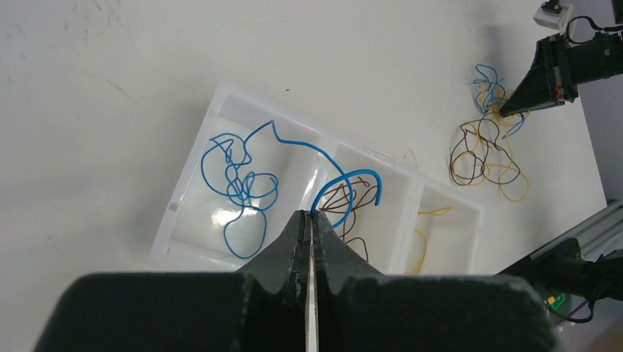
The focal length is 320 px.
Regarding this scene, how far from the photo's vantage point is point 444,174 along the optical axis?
508 mm

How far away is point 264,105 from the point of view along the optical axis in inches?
12.31

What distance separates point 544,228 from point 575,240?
9.5cm

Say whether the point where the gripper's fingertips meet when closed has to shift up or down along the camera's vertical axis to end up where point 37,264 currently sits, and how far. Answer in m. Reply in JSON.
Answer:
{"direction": "down", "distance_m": 0.059}

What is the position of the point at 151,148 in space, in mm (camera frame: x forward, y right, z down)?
(339, -177, -34)

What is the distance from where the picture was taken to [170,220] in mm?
278

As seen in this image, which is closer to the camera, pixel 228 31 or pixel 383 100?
pixel 228 31

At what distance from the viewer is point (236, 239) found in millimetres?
361

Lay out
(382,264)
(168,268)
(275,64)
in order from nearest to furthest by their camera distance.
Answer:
(168,268)
(382,264)
(275,64)

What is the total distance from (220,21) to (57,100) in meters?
0.196

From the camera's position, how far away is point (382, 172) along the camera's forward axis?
37.7 centimetres

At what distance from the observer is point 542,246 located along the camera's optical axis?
0.588m

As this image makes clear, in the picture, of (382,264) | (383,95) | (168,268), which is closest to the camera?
(168,268)

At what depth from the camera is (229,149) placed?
1.202 ft

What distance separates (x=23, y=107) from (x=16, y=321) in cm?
19.9

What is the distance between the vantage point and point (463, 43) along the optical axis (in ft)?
1.795

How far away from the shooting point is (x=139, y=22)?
13.73 inches

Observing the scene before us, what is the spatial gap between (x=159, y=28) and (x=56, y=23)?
96 mm

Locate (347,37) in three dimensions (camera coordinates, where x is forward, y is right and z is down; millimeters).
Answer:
(453, 45, -206)

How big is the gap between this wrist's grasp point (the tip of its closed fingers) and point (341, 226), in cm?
27.6

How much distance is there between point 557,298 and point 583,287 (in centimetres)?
8.5

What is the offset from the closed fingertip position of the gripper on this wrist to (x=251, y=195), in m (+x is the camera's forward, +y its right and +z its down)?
(0.224, -0.074, 0.000)

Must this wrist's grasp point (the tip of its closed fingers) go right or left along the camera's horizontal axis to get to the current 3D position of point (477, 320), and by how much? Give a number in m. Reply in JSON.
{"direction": "right", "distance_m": 0.017}

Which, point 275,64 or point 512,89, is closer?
point 275,64

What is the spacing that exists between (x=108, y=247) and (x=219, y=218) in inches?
4.32

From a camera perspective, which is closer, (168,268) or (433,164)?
(168,268)

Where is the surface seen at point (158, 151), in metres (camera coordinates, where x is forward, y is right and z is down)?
(0.341, -0.171, -0.031)
